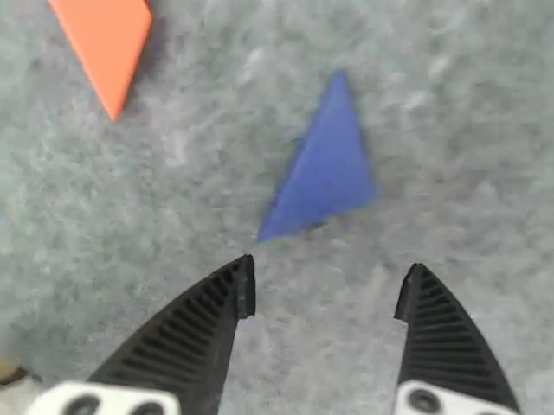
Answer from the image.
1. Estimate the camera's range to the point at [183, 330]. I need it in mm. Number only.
93
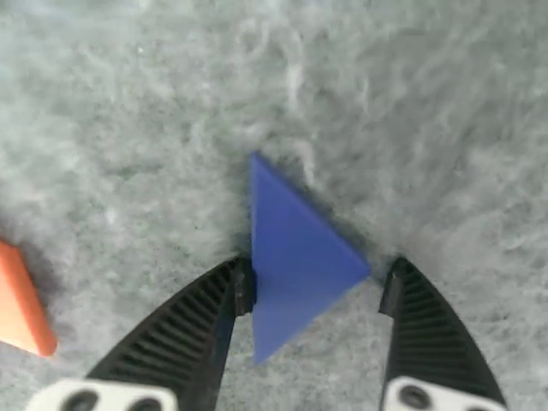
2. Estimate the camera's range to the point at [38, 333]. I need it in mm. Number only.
121
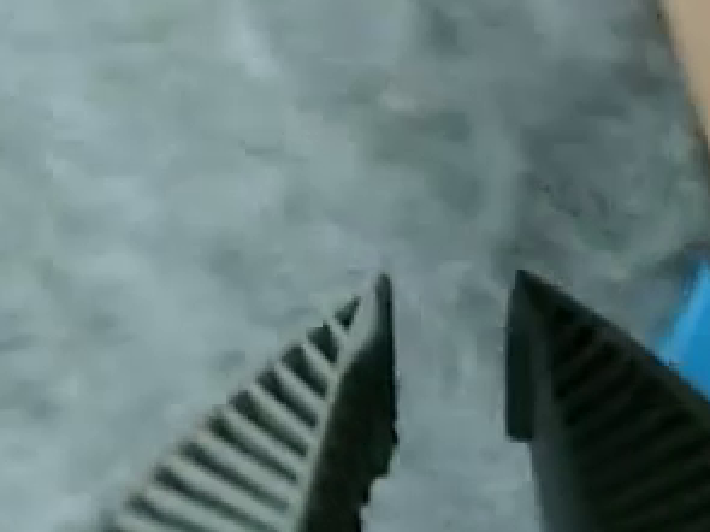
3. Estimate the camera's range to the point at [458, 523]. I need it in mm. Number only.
157
